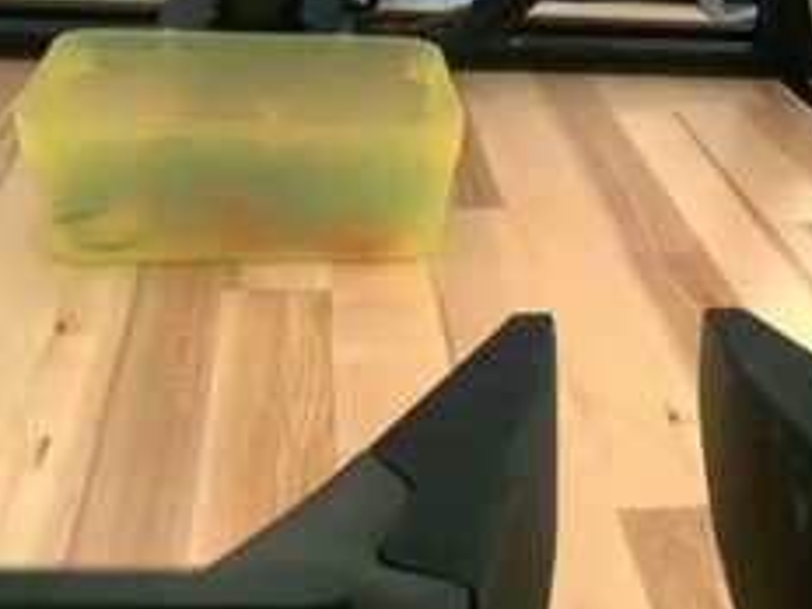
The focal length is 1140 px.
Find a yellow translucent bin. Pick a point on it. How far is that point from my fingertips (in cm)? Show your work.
Where the fingertips would meet: at (641, 364), depth ≈ 11.0 cm
Yellow translucent bin: at (222, 141), depth ≈ 46.7 cm
Ahead = object depth - fingertip depth = 46.7 - 11.0 = 35.7 cm
Right of the fingertips ≈ -13.9 cm
Down from the fingertips ≈ -2.9 cm
Distance = √(ahead² + right² + down²) = √(35.7² + (-13.9)² + (-2.9)²) = 38.4 cm
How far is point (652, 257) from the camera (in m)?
0.537
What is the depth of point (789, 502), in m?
0.079
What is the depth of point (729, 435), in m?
0.093
